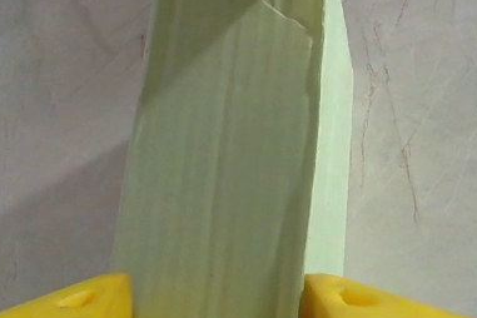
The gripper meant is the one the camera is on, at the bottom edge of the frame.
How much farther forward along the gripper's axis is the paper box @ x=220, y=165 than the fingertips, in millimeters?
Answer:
About 14 mm along the axis.
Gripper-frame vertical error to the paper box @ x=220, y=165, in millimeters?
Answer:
Move the gripper 22 mm up.
